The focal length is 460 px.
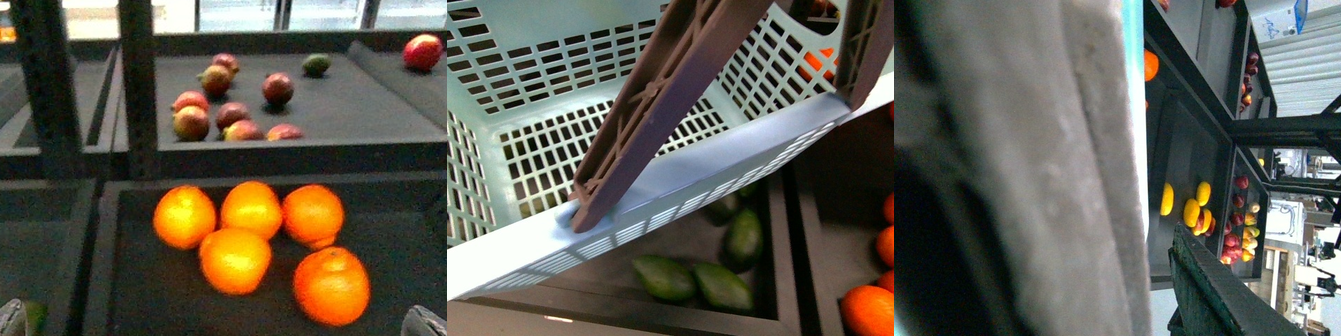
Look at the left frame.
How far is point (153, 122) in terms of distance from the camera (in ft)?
2.364

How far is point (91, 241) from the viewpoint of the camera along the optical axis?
2.031 ft

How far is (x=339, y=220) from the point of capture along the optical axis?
2.247ft

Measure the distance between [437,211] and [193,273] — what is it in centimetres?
43.1

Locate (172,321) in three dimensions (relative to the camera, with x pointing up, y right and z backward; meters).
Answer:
(-0.193, -0.064, -0.559)

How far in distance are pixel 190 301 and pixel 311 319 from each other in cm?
15.4

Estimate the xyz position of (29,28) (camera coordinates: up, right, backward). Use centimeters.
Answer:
(19.2, -26.7, -62.7)

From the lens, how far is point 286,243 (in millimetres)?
702

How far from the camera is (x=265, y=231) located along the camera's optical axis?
2.156ft

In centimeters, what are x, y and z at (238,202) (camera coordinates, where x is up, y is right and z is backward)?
(-5.1, 2.0, -67.3)

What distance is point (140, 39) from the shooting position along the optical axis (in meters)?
0.664

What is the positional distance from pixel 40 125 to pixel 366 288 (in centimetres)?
52.3

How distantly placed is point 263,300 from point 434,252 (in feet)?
0.985

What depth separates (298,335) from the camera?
0.552 m

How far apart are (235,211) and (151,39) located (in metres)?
0.273

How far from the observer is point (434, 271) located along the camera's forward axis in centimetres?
67.9

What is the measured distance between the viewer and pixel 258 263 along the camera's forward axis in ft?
1.911
